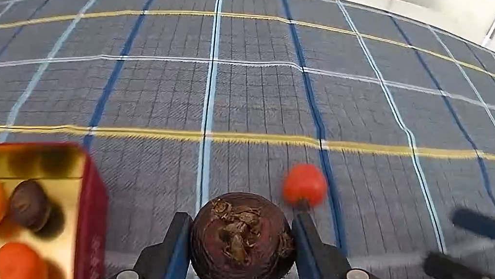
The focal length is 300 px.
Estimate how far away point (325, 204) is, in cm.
22.8
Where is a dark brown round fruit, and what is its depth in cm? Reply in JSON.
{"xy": [243, 250], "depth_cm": 9.2}
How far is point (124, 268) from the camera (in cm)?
18.0
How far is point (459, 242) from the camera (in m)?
0.213
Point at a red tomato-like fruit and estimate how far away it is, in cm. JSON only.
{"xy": [305, 182], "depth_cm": 20.8}
